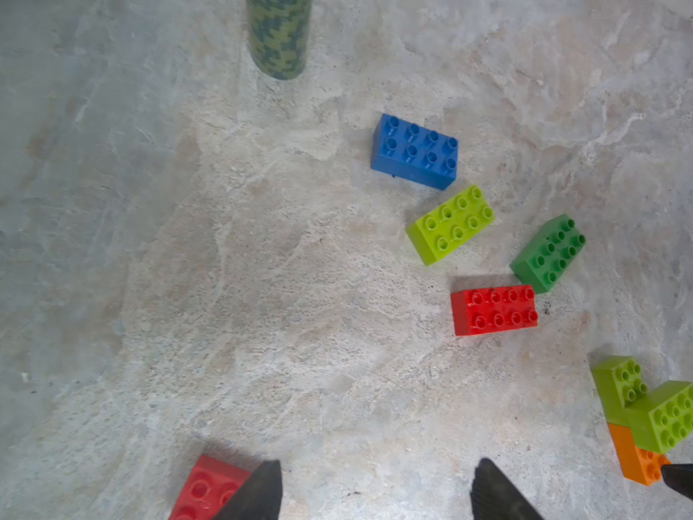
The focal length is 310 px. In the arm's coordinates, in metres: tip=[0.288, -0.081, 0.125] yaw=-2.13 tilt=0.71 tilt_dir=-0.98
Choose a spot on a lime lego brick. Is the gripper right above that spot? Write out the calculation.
Lime lego brick: at (621, 385)
Spot straight below the gripper: (319, 407)
Gap right in the picture ≈ 0.246 m
Gap up in the picture ≈ 0.005 m
Picture right, in the arm's axes = (cos(yaw), sin(yaw)) = (cos(-2.13), sin(-2.13)) = (-0.531, -0.848)
Picture up, in the arm's axes = (-sin(yaw), cos(yaw)) = (0.848, -0.531)
Move = gap right * picture right + gap up * picture up = 0.246 * (-0.531, -0.848) + 0.005 * (0.848, -0.531) = (-0.126, -0.211) m
Goal = tip + move = (0.288, -0.081) + (-0.126, -0.211) = (0.162, -0.292) m
Distance to move = sqrt((-0.126)^2 + (-0.211)^2) = 0.246 m
Lined up (within 0.02 m)? 0.246 >= 0.02, so no
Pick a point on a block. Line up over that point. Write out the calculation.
Block: at (413, 152)
Spot straight below the gripper: (319, 407)
Gap right in the picture ≈ 0.060 m
Gap up in the picture ≈ 0.165 m
Picture right, in the arm's axes = (cos(yaw), sin(yaw)) = (cos(-2.13), sin(-2.13)) = (-0.531, -0.848)
Picture up, in the arm's axes = (-sin(yaw), cos(yaw)) = (0.848, -0.531)
Move = gap right * picture right + gap up * picture up = 0.060 * (-0.531, -0.848) + 0.165 * (0.848, -0.531) = (0.108, -0.138) m
Goal = tip + move = (0.288, -0.081) + (0.108, -0.138) = (0.396, -0.219) m
Distance to move = sqrt(0.108^2 + (-0.138)^2) = 0.175 m
Lined up before the move (within 0.02 m)? 0.175 >= 0.02, so no
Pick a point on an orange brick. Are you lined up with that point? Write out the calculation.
Orange brick: at (639, 462)
Spot straight below the gripper: (319, 407)
Gap right in the picture ≈ 0.258 m
Gap up in the picture ≈ -0.053 m
Picture right, in the arm's axes = (cos(yaw), sin(yaw)) = (cos(-2.13), sin(-2.13)) = (-0.531, -0.848)
Picture up, in the arm's axes = (-sin(yaw), cos(yaw)) = (0.848, -0.531)
Move = gap right * picture right + gap up * picture up = 0.258 * (-0.531, -0.848) + (-0.053) * (0.848, -0.531) = (-0.182, -0.191) m
Goal = tip + move = (0.288, -0.081) + (-0.182, -0.191) = (0.106, -0.272) m
Distance to move = sqrt((-0.182)^2 + (-0.191)^2) = 0.264 m
Lined up (within 0.02 m)? 0.264 >= 0.02, so no
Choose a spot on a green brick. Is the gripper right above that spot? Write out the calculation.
Green brick: at (540, 264)
Spot straight below the gripper: (319, 407)
Gap right in the picture ≈ 0.168 m
Gap up in the picture ≈ 0.095 m
Picture right, in the arm's axes = (cos(yaw), sin(yaw)) = (cos(-2.13), sin(-2.13)) = (-0.531, -0.848)
Picture up, in the arm's axes = (-sin(yaw), cos(yaw)) = (0.848, -0.531)
Move = gap right * picture right + gap up * picture up = 0.168 * (-0.531, -0.848) + 0.095 * (0.848, -0.531) = (-0.009, -0.193) m
Goal = tip + move = (0.288, -0.081) + (-0.009, -0.193) = (0.279, -0.274) m
Distance to move = sqrt((-0.009)^2 + (-0.193)^2) = 0.193 m
Lined up (within 0.02 m)? 0.193 >= 0.02, so no
